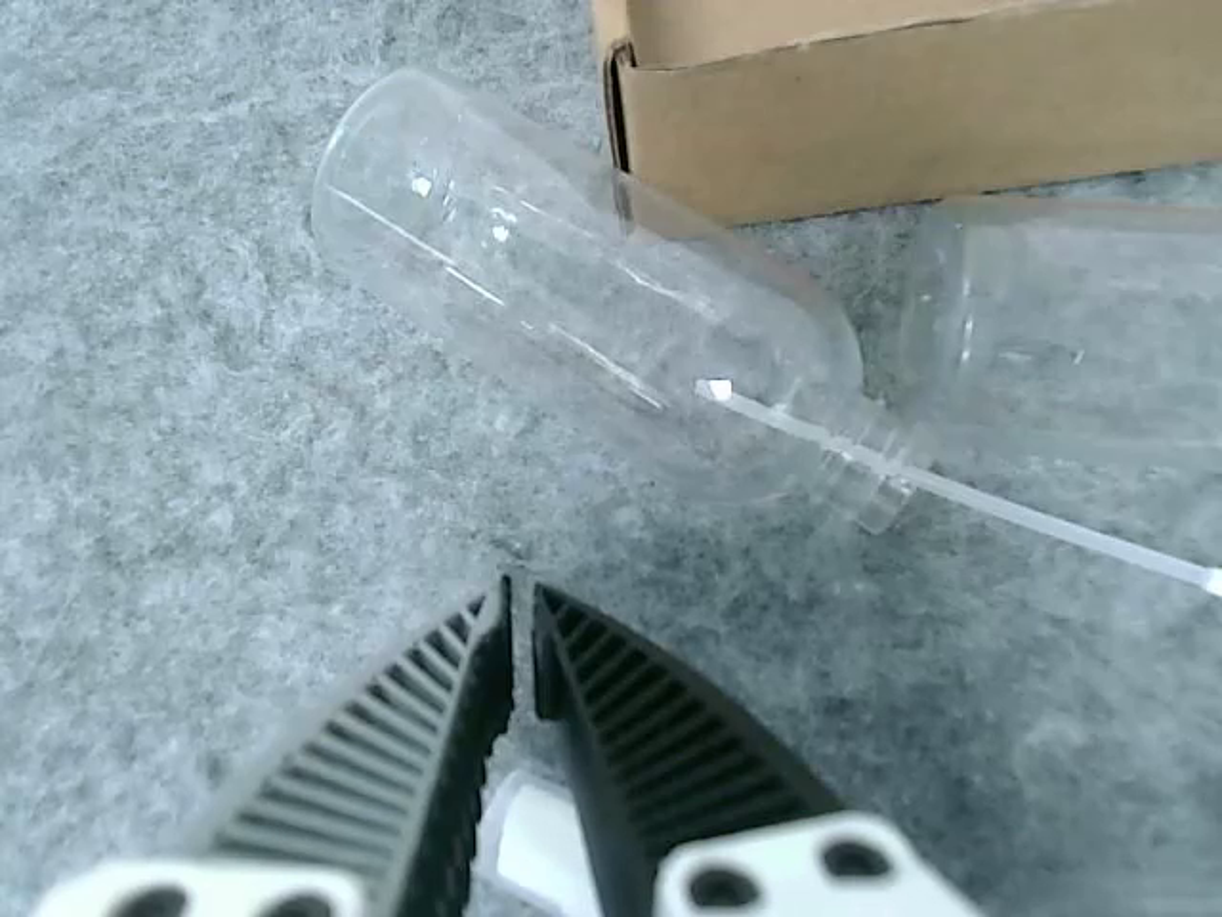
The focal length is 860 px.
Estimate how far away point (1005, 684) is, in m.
0.140
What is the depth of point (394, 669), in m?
0.110
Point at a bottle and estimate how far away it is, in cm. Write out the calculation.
Location: (621, 310)
Opposite edges: (564, 413), (681, 209)
Size in the image = sqrt((681 - 564)^2 + (413 - 209)^2) = 235 px
True size ≈ 4.2 cm
Depth = focal length * true size / size in the image = 860 * 4.2 / 235 = 15.4 cm
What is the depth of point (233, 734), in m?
0.152
